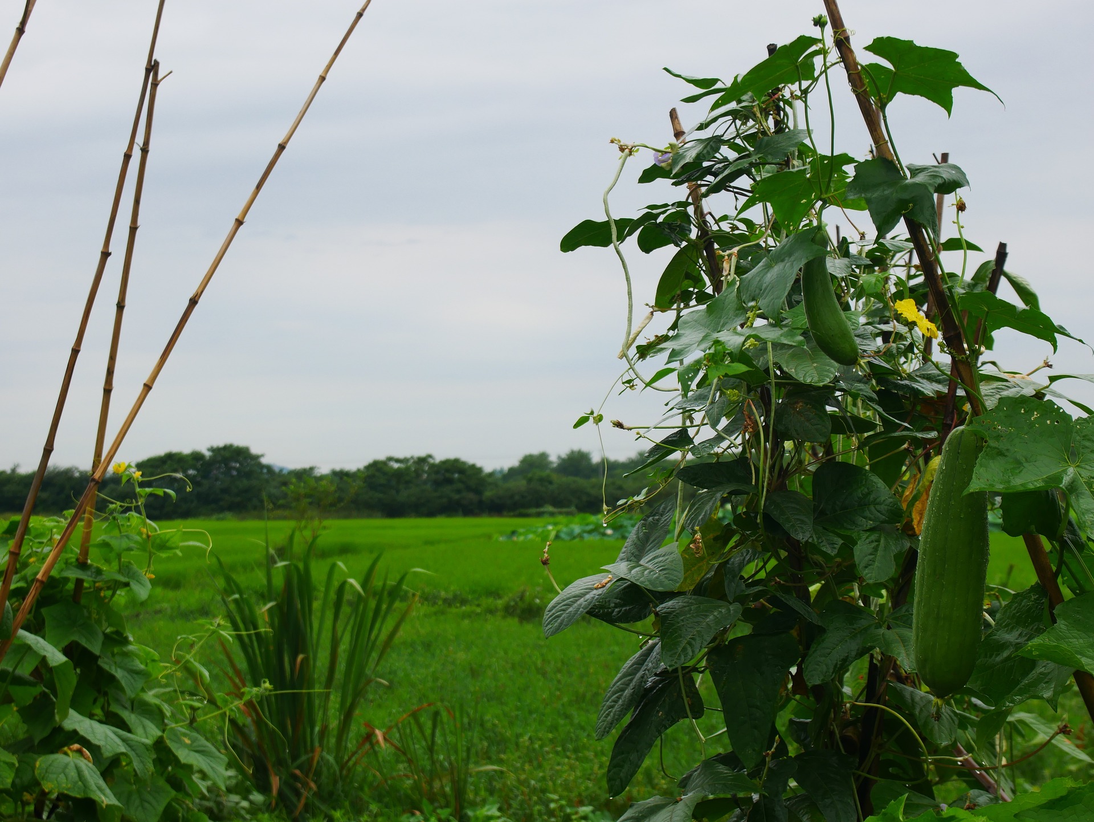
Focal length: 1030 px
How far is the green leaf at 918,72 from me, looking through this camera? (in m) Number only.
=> 1.28
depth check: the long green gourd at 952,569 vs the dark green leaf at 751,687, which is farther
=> dark green leaf
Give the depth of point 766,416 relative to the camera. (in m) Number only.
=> 1.53
